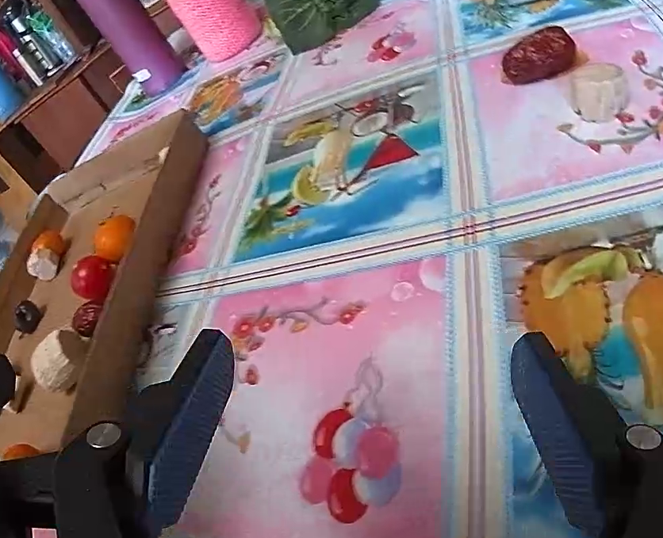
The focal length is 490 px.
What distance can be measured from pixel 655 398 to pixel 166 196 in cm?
29.4

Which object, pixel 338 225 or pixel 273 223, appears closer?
pixel 338 225

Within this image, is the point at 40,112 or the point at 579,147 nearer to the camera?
the point at 579,147

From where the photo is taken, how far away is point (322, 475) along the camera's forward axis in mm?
170

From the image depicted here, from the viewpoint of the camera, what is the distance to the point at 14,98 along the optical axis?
153.6 centimetres

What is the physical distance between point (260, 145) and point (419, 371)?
0.718 ft

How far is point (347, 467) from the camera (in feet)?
0.550

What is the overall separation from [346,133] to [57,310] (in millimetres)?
258

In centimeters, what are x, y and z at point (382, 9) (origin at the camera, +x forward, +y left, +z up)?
(40.0, -4.5, 23.7)

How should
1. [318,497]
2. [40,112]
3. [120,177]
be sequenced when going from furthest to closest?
1. [40,112]
2. [120,177]
3. [318,497]

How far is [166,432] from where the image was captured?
0.082m

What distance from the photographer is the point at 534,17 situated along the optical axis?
0.282 meters

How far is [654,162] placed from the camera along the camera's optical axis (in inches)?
6.91

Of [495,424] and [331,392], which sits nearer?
[495,424]

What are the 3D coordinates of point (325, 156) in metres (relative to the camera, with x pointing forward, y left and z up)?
(0.293, 0.004, 0.069)

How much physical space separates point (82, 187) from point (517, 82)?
39.4cm

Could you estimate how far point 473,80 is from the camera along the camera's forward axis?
0.880ft

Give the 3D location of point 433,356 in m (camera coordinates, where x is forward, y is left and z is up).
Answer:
(0.179, -0.038, -0.033)

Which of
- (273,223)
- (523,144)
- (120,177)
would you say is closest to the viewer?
(523,144)

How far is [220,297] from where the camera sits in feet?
0.849

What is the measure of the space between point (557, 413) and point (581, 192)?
5.40 inches

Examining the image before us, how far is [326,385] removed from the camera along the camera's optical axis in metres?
0.195

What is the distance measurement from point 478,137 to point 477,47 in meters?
0.096
